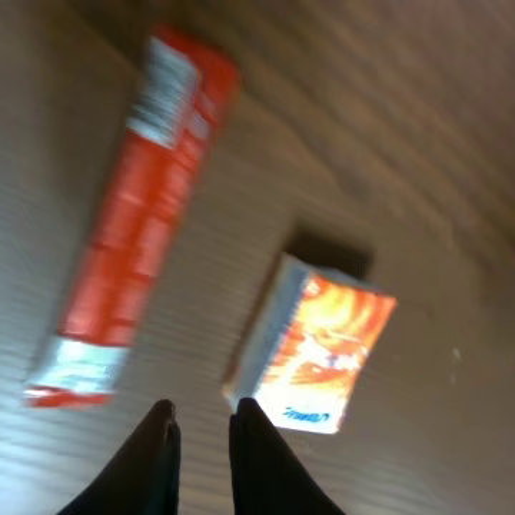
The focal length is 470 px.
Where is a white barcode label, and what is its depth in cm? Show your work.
Location: (158, 112)
Opposite edges: (152, 140), (177, 50)
Size in pixels = sqrt((177 - 152)^2 + (140 - 50)^2) = 93 px
Physical size: about 3.4 cm
Depth = focal length * physical size / size in pixels = 470 * 3.4 / 93 = 17.2 cm
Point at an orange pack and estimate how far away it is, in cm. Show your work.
Location: (192, 76)
Opposite edges: (71, 405), (201, 44)
Size in pixels = sqrt((201 - 71)^2 + (405 - 44)^2) = 384 px
Physical size: about 15.4 cm
Depth = focal length * physical size / size in pixels = 470 * 15.4 / 384 = 18.8 cm
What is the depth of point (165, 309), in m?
0.205
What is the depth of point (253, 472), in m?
0.065
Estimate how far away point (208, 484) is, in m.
0.241
